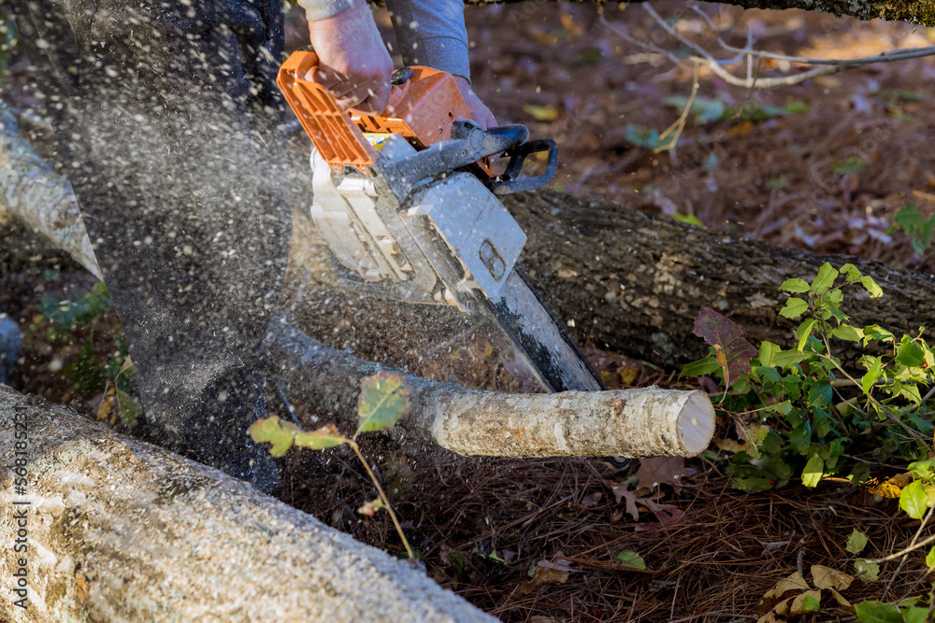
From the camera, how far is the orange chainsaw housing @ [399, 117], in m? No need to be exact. 1.05
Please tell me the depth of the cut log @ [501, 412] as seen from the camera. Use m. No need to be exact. 1.02
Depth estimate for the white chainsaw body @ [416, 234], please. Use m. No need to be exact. 1.07
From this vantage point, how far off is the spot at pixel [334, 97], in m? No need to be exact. 0.97
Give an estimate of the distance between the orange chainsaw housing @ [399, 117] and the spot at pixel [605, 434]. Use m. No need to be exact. 0.47
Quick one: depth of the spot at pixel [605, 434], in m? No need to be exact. 0.94
